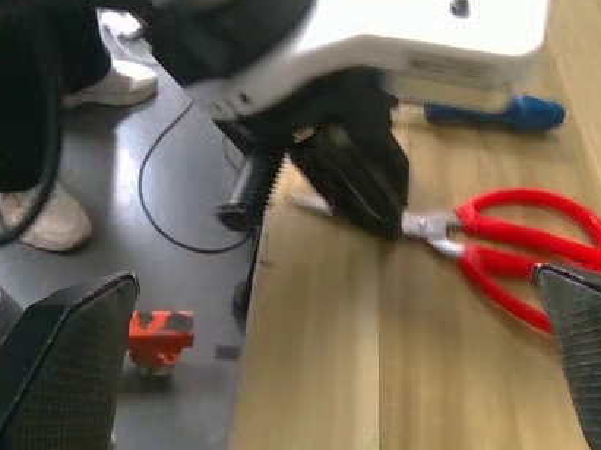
What's the camera's distance to pixel (587,47), in centimeters? Roughly is fine.
Answer:
43
how about pixel (490,9), is it farther than 30 cm from the camera
Answer:
no
Compare the depth of pixel (364,382) and pixel (566,303); which is closer to the camera?
Answer:
pixel (566,303)
Depth of pixel (405,292) from the viewer, in centimeters? Roughly is fine.
Answer:
25
the depth at pixel (411,257), in centimeters? Roughly is fine.
Answer:
26
What distance is there between pixel (587,47) and pixel (424,244), in centimeters? Roughly is fine.
Answer:
26
distance from camera to pixel (424,244), in centimeters? Roughly is fine.
Answer:
27
Could you tell me how far apart pixel (490,9) and pixel (364,382) really are, in centimeters? Roughly is fine.
Answer:
13
